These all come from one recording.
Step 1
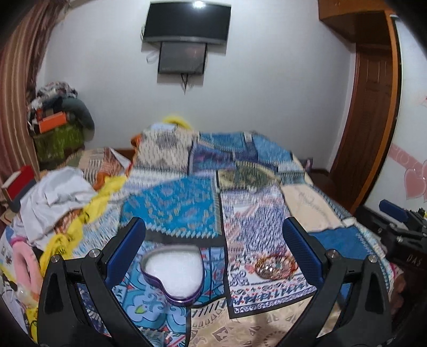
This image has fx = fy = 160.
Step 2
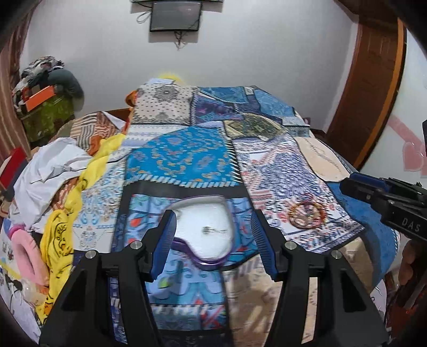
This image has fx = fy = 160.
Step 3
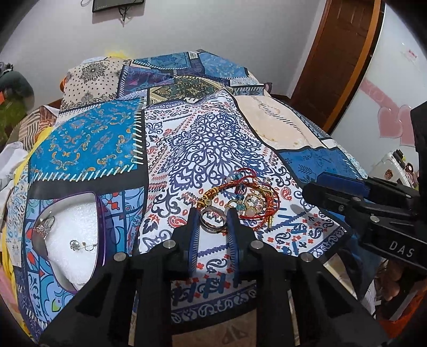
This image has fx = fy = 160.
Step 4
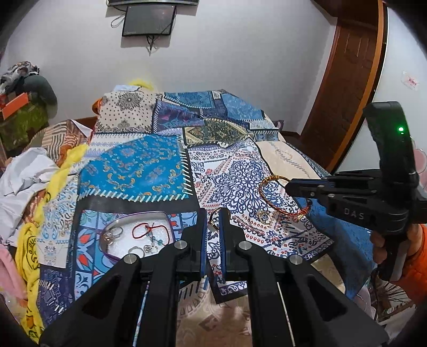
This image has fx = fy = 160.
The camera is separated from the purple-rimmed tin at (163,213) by 204 millimetres.
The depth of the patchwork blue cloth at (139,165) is 299 millimetres.
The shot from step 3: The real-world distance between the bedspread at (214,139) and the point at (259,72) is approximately 1824 millimetres.
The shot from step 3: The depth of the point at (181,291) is 83 millimetres.
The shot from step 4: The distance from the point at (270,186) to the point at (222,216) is 194 millimetres.
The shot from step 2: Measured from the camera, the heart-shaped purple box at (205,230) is 197 millimetres away.
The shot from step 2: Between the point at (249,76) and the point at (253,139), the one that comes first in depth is the point at (253,139).
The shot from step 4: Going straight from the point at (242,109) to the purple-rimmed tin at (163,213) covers 687 millimetres.
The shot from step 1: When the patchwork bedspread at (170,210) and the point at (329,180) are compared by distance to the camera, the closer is the patchwork bedspread at (170,210).
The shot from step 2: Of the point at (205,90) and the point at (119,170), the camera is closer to the point at (119,170).
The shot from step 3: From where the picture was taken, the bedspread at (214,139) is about 178 millimetres away.
